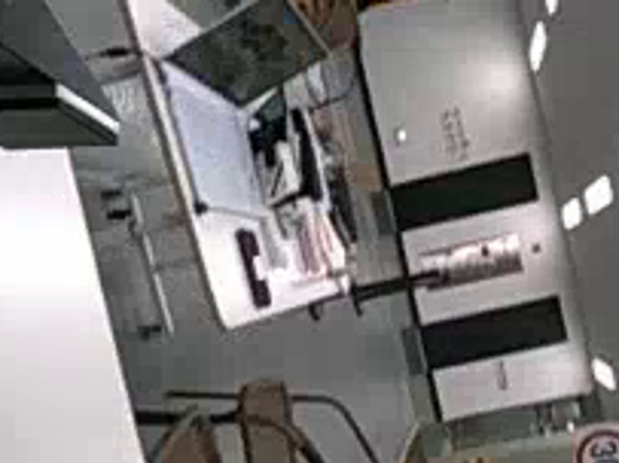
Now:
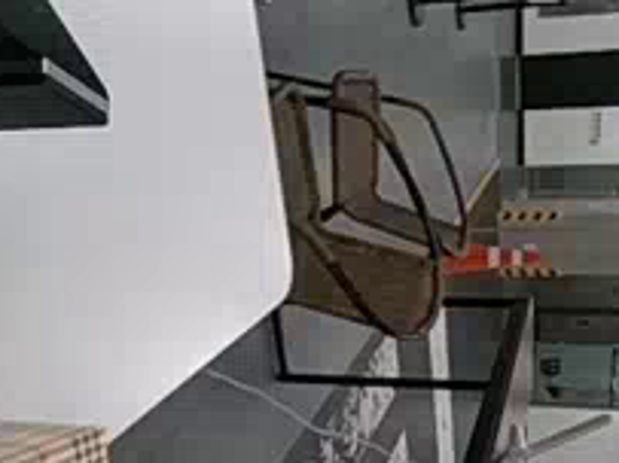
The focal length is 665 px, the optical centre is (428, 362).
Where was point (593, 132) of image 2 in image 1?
[499, 379]
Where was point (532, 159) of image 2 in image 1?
[449, 413]
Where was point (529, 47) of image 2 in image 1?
[425, 318]
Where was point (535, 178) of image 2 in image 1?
[456, 429]
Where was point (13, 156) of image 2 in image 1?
out of view
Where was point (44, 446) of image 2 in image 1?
out of view
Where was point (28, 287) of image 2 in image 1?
out of view
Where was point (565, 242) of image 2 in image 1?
out of view
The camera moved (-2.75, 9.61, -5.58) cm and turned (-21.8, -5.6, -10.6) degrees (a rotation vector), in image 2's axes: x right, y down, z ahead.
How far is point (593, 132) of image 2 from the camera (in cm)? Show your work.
Match in image 1: (499, 379)
Lens distortion: small
With the camera's turn undone = (499, 379) rotated by (21.8, 5.6, 10.6) degrees = (593, 136)
Parallax in y = 136 - 132 = 4 px, too small to triangulate
Depth ~ 877.6 cm
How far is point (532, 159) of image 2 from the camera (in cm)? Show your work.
Match in image 1: (449, 413)
Lens distortion: small
With the camera's turn undone = (449, 413) rotated by (21.8, 5.6, 10.6) degrees = (531, 164)
Parallax in y = 164 - 159 = 5 px, too small to triangulate
Depth ~ 899.7 cm
